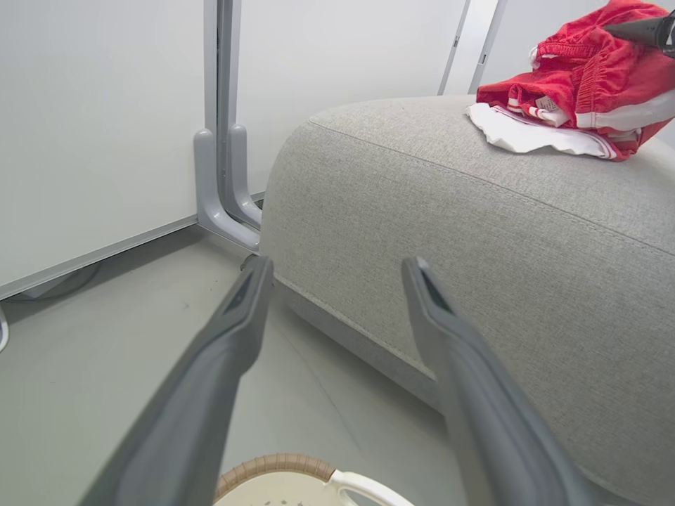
how much deeper in the frame is pixel (62, 450) than pixel (579, 409)
(Unit: centimetres)
=> Something like 8.5cm.
Say which is more distant from the camera: pixel (367, 314) or the grey seat located at (496, 246).
=> I think pixel (367, 314).
How distant is the clothing located at (593, 69) from the grey seat located at (496, 246)? (Unit: centimetres)
=> It's about 23.1cm.
At what distance from the camera does the clothing located at (593, 69) appear? (Unit: centimetres)
=> The clothing located at (593, 69) sits about 33.8cm away.
